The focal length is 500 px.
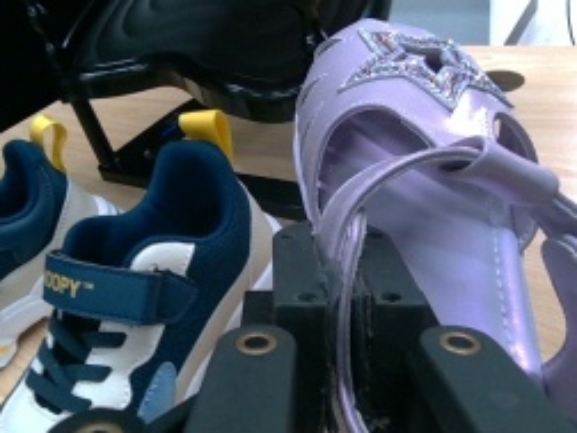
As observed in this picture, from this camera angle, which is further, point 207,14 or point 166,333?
point 207,14

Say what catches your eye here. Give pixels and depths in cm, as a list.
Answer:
- sneakers [30,292]: 30.3 cm

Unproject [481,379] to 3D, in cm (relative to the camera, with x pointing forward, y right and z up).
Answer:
(6.2, 2.4, -2.1)

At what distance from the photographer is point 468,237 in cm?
12.7

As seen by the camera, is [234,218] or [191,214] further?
[191,214]

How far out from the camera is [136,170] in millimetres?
445

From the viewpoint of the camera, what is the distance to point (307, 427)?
79mm

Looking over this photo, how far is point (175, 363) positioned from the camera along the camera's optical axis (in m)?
0.211

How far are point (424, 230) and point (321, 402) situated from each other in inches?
2.42

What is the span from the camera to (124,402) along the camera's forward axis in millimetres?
194

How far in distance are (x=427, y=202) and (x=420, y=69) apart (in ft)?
0.114

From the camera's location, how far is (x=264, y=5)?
0.337 metres

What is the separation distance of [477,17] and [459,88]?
174.0 centimetres

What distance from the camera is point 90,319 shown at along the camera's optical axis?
0.666ft

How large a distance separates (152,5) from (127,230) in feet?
0.766

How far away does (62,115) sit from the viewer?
0.633 m

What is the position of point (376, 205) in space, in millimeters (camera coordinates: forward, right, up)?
(132, 23, 3)

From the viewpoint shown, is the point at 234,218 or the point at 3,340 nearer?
the point at 234,218
